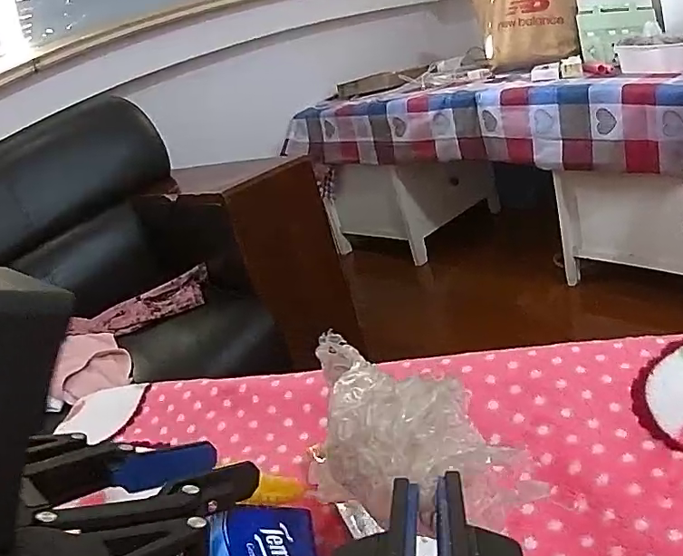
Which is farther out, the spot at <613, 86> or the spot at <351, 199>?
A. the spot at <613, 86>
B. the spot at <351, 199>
B.
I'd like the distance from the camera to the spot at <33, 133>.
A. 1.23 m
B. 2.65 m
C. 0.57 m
A.
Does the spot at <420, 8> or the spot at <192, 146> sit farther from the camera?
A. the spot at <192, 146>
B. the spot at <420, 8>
B.
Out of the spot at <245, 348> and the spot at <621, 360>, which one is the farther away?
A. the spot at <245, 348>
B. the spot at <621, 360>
A.
